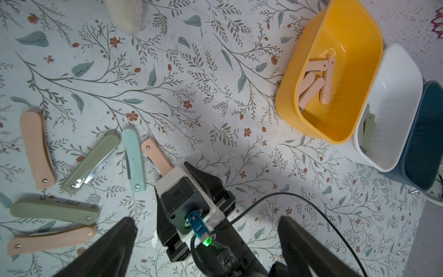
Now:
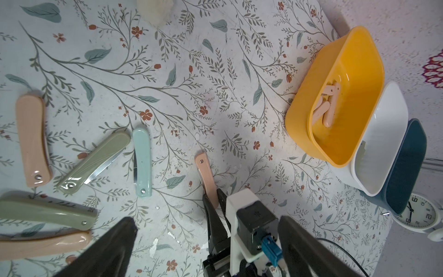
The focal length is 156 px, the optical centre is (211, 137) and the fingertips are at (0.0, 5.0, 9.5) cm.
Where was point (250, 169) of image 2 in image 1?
[244, 156]
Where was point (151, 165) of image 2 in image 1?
[142, 161]
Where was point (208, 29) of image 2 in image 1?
[181, 27]
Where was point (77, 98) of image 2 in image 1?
[69, 109]
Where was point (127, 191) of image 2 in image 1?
[123, 188]
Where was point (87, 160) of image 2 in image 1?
[83, 162]
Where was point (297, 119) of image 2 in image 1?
[285, 100]
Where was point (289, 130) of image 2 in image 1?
[281, 113]
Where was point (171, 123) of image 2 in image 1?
[157, 120]
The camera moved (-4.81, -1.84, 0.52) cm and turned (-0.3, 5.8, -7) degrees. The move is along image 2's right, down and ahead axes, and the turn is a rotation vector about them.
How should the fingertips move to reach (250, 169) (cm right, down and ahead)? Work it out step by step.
Same point in image 1: (244, 156)
Lens distortion: small
Without the rotation = (244, 156) rotated by (0.3, -5.8, 7) degrees = (225, 158)
Shift in x = 225 − 250 = -25 px
Pixels from centre = 225 − 211 = 14 px
Depth = (focal length × move right − pixels from centre × move ahead) ÷ shift = (156 × (-4.81) − 14 × 0.52) ÷ (-25) = (-750.36 − 7.28) ÷ (-25) = -757.64 ÷ (-25) = 30.3 cm
Right of the camera ≈ 7.8 cm
Down from the camera ≈ 5.8 cm
Offset = (right, down, depth) − fingertips = (7.8, 5.8, 30.3) − (0.0, 5.0, 9.5) = (7.8, 0.8, 20.8) cm
Between the fingers? no
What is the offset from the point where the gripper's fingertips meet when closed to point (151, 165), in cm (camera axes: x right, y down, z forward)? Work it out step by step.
Same point in image 1: (142, 161)
Lens distortion: small
Without the rotation = (142, 161) rotated by (0.3, -5.8, 7) degrees = (120, 151)
Shift in x = 120 − 151 = -31 px
Pixels from centre = 120 − 211 = -91 px
Depth = (focal length × move right − pixels from centre × move ahead) ÷ shift = (156 × (-4.81) − (-91) × 0.52) ÷ (-31) = (-750.36 − (-47.32)) ÷ (-31) = -703.04 ÷ (-31) = 22.7 cm
Right of the camera ≈ -8.7 cm
Down from the camera ≈ 3.8 cm
Offset = (right, down, depth) − fingertips = (-8.7, 3.8, 22.7) − (0.0, 5.0, 9.5) = (-8.7, -1.2, 13.2) cm
Between the fingers? no
